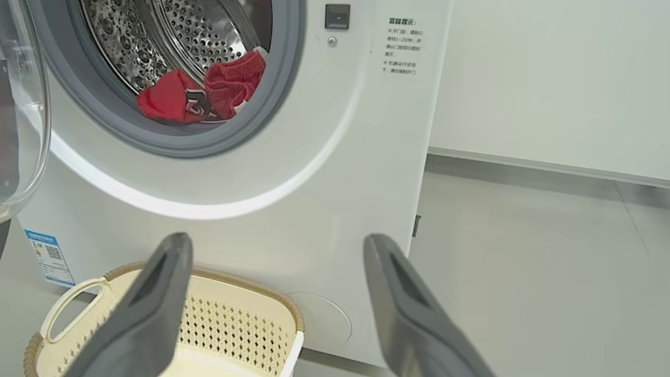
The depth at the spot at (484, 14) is eighty-seven centimetres.
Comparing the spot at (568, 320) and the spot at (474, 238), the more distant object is the spot at (474, 238).
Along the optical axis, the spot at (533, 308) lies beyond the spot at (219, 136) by twenty-seven centimetres.
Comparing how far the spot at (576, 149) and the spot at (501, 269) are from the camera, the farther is the spot at (576, 149).
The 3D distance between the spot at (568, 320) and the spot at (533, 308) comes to five centimetres.
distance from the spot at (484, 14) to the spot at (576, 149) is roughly thirty-four centimetres
